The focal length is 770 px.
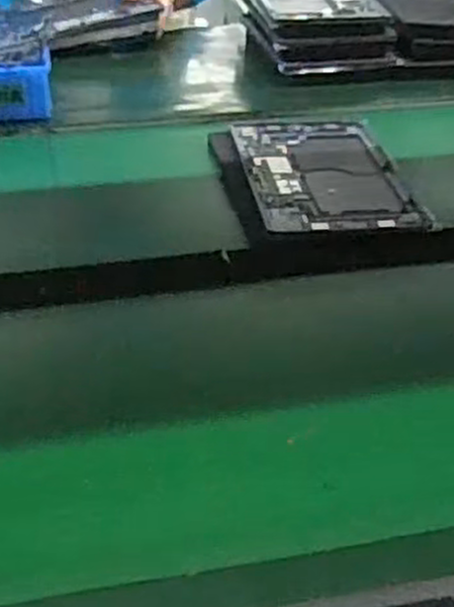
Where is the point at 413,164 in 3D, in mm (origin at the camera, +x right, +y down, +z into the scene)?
(313, -231, 1315)

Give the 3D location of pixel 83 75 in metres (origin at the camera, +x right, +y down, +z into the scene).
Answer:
(-0.219, -0.346, 1.188)

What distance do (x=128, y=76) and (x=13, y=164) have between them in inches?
13.33

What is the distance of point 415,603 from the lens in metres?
0.413

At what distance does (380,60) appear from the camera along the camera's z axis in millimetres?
1107

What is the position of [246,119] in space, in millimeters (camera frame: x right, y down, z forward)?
(24, -229, 978)

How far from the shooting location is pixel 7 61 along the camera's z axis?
0.943 m

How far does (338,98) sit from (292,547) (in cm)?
88.4

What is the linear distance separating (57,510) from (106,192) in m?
0.514

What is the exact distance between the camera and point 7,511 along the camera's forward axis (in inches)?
20.45

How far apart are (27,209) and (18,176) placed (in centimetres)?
4.2

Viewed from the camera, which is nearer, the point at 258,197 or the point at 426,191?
the point at 258,197

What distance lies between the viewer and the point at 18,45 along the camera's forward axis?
0.965 meters

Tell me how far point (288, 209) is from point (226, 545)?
402 mm

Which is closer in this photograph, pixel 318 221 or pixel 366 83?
pixel 318 221

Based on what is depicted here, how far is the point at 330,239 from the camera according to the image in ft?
2.532

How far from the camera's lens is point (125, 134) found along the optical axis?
38.21 inches

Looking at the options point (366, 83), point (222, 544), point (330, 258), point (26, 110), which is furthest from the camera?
point (366, 83)

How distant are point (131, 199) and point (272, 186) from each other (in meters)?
0.201

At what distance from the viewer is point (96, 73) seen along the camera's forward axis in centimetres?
120.1

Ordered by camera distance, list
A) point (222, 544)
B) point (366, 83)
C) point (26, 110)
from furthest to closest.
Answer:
1. point (366, 83)
2. point (26, 110)
3. point (222, 544)

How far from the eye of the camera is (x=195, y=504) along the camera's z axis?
1.710 ft

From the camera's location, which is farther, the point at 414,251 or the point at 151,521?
the point at 414,251
